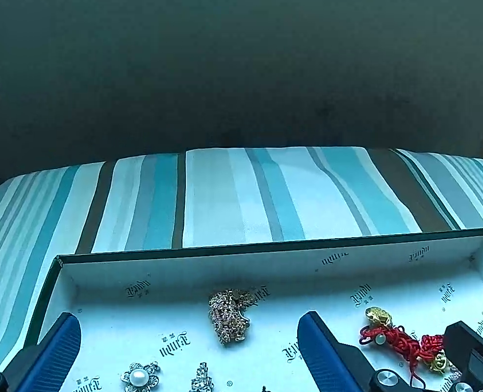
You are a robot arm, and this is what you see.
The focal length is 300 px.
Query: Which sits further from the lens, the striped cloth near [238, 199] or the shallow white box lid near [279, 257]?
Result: The striped cloth is the farther one.
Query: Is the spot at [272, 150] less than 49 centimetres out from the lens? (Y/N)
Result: Y.
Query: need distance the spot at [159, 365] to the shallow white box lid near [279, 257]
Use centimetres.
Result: I get 9.5 centimetres.
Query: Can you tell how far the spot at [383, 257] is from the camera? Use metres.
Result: Estimated at 0.188 metres.
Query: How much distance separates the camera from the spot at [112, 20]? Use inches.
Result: The depth is 15.9 inches.
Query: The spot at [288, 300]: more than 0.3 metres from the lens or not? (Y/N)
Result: N.
